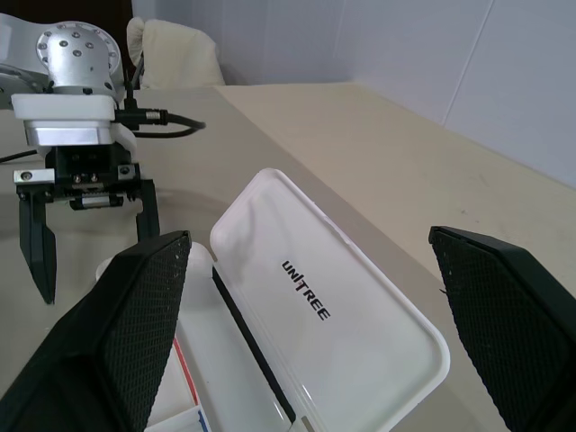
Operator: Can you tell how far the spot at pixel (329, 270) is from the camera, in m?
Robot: 0.234 meters
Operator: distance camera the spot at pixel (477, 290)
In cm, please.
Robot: 7.9 centimeters
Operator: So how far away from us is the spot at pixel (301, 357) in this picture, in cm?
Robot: 22.5 centimeters
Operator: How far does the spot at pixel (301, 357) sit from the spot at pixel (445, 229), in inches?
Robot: 6.2 inches
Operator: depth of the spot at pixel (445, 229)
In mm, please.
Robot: 99 millimeters
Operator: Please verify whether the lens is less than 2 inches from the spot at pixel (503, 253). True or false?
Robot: False
